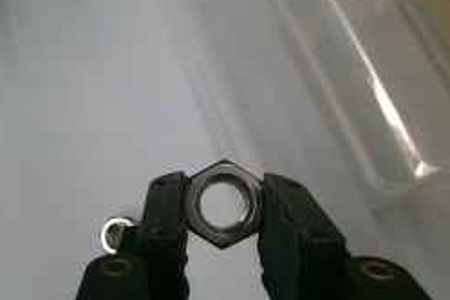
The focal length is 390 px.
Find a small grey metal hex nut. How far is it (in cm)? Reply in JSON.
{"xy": [225, 172], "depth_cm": 9.5}
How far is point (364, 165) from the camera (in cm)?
21.0
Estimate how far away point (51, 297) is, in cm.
22.1
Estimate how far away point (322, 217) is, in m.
0.08
